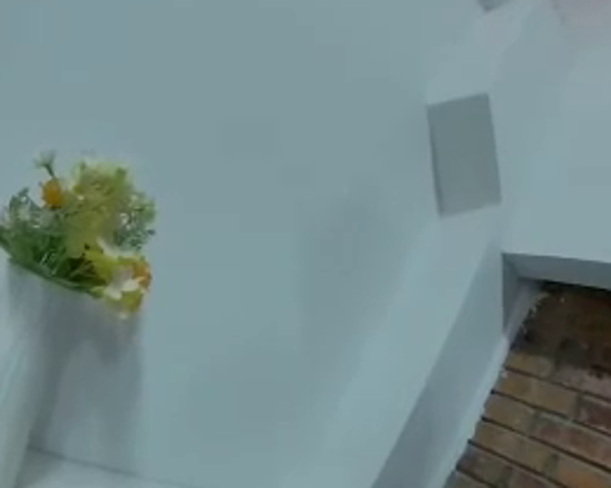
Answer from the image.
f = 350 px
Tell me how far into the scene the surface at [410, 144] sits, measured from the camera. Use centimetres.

Roughly 72.7 cm.

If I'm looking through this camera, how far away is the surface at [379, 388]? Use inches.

It's roughly 23.2 in from the lens.

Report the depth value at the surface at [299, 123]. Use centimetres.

I'd estimate 59.7 cm.

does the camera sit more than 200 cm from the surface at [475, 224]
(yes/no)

No.

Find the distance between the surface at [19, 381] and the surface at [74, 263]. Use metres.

Estimated: 0.117 m.

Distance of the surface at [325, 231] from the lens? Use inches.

It's about 24.2 in away.

